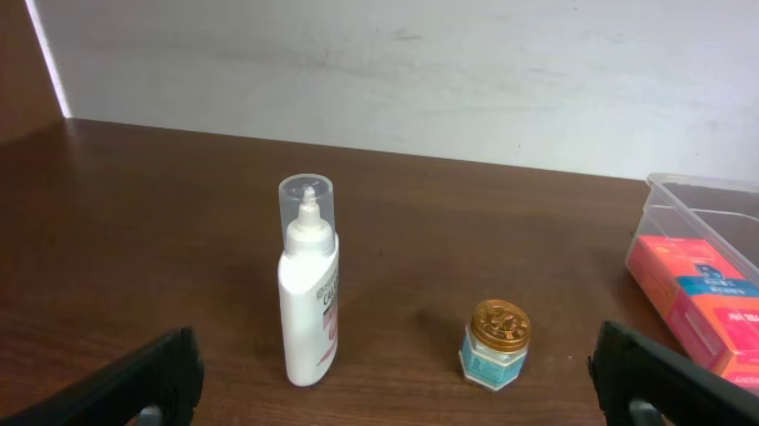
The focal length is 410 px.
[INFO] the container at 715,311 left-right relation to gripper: right
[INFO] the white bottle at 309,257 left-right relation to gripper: left
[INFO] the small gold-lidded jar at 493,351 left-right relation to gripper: right
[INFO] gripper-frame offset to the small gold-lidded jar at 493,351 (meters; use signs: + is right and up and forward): 0.060, -0.131, 0.123
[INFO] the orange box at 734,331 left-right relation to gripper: right
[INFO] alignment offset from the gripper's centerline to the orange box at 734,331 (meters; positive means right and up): 0.239, -0.139
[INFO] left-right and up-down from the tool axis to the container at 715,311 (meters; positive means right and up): 0.239, -0.137
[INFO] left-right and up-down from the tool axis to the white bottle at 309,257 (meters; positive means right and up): -0.051, -0.055
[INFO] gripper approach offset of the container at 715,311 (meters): 0.168
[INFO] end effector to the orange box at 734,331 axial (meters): 0.148
